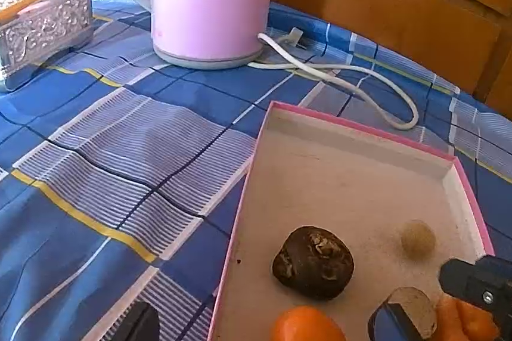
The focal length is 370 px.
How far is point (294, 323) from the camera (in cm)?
17.2
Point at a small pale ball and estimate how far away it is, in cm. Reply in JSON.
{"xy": [418, 238], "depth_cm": 25.1}
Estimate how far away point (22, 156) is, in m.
0.264
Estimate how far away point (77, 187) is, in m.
0.250
